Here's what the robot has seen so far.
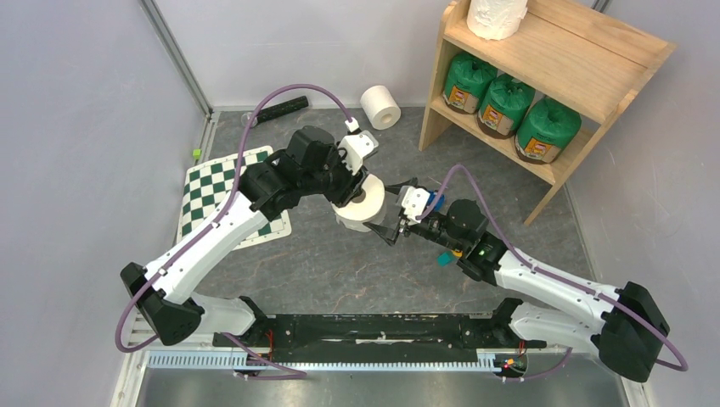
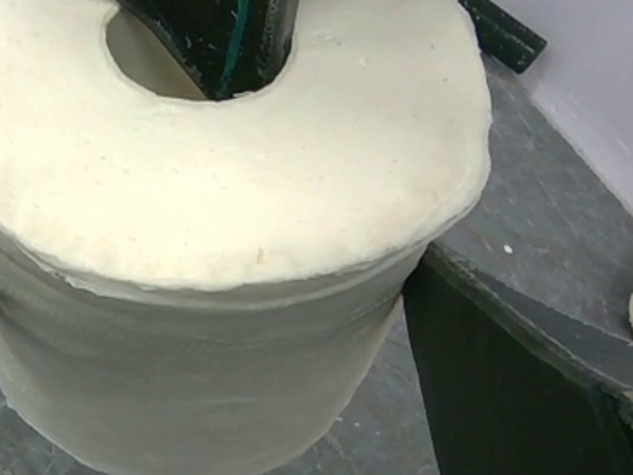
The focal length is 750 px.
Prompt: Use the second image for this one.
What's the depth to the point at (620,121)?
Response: 68.5 centimeters.

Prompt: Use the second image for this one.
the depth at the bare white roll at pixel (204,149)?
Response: 11.4 centimeters.

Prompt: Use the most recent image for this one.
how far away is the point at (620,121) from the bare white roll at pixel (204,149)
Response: 64.1 centimeters.

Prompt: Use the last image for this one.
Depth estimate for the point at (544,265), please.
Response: 58.1 centimeters.

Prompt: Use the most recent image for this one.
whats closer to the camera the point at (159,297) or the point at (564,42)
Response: The point at (159,297).

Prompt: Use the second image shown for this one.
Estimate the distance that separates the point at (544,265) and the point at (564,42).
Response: 24.0 centimeters.

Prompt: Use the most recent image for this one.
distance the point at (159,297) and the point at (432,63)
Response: 6.7 centimeters.

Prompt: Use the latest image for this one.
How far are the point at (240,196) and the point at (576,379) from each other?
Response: 5.1 centimeters.

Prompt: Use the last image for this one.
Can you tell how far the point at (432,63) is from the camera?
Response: 13.6 centimeters.

